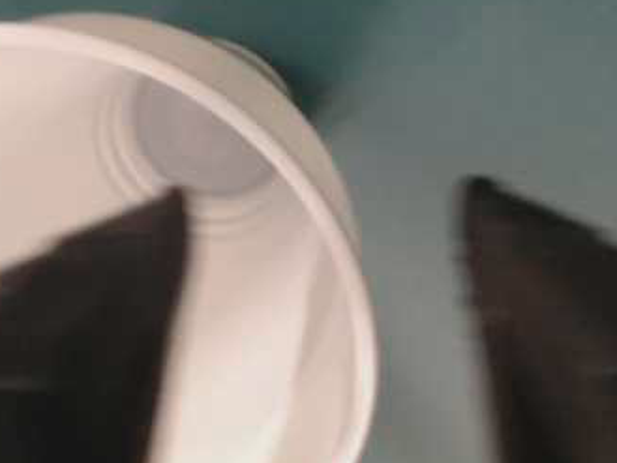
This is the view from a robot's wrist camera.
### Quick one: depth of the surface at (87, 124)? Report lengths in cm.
21cm

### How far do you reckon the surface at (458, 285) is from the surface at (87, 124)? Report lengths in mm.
73mm

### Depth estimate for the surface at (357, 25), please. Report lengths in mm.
206mm

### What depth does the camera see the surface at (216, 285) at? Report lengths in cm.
21cm

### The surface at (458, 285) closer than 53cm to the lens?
yes

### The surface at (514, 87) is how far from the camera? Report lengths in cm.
21cm

